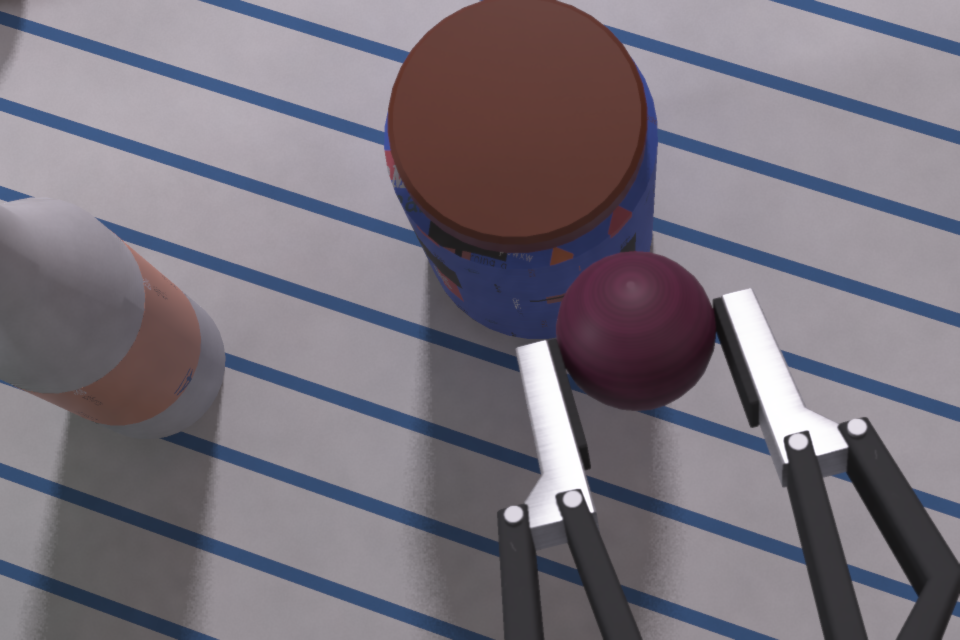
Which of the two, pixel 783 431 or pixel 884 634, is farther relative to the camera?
pixel 884 634

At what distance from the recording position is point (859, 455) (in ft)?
1.38

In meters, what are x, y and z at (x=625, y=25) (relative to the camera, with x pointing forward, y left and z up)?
(0.687, -0.058, 0.118)

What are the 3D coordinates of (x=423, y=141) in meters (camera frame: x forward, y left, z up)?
(0.532, 0.018, 0.056)

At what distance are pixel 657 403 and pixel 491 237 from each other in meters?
0.10

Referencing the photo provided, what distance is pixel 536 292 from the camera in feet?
1.89

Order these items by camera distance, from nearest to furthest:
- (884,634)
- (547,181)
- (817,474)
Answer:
(817,474) → (547,181) → (884,634)

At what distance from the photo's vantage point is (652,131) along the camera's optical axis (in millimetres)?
546

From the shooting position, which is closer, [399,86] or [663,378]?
[663,378]

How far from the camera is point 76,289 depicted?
517 millimetres

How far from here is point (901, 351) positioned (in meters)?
0.65

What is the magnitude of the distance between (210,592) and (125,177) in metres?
0.17

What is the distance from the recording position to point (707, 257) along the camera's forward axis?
26.19 inches

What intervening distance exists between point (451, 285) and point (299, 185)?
101 mm

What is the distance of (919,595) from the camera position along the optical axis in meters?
0.40

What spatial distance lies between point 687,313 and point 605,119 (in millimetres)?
107

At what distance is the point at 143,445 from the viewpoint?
0.67 m
